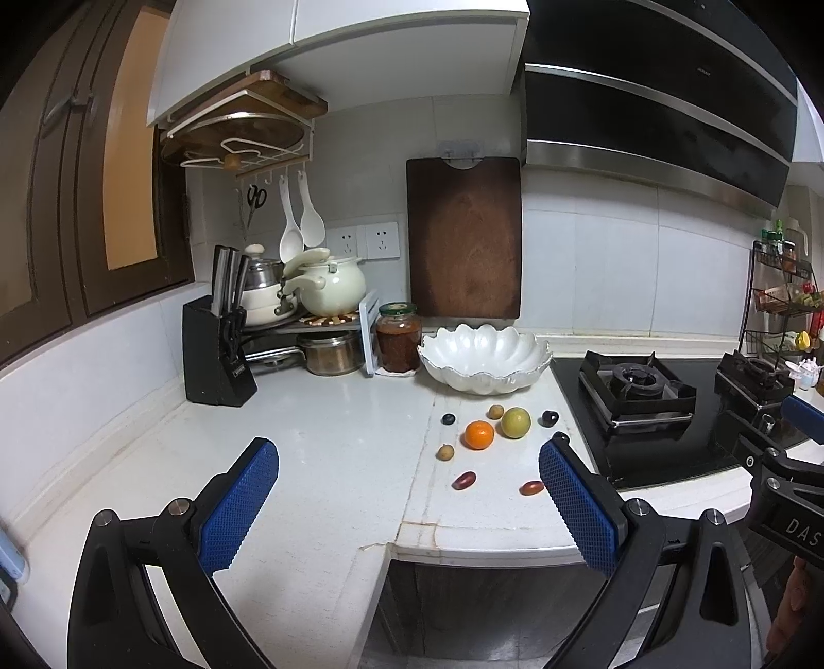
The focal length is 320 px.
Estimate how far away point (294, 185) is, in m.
0.654
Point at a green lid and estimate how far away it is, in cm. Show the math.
Pixel: (396, 307)
Opposite edges: (379, 310), (416, 306)
Size in the image = sqrt((416 - 379)**2 + (310 - 306)**2) = 37 px
Physical size ~ 8.0 cm
Depth = focal length * physical size / size in the image = 320 * 8.0 / 37 = 69.2 cm
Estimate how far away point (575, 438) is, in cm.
44.3
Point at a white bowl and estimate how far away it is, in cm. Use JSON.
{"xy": [484, 361], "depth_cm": 73.1}
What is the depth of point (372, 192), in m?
0.719
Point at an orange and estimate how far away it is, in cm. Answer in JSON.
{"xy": [479, 433], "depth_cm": 44.2}
